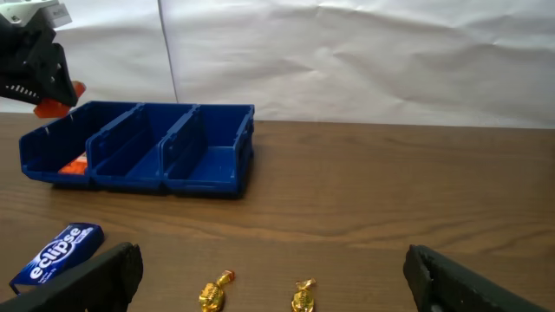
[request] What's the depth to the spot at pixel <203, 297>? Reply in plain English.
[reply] 251 mm or so.
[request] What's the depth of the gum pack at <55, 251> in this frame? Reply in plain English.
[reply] Looks like 275 mm.
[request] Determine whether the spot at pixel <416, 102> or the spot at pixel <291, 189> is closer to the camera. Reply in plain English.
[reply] The closer one is the spot at pixel <291, 189>.
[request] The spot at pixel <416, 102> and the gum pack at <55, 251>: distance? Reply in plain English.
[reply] 593 mm or so.
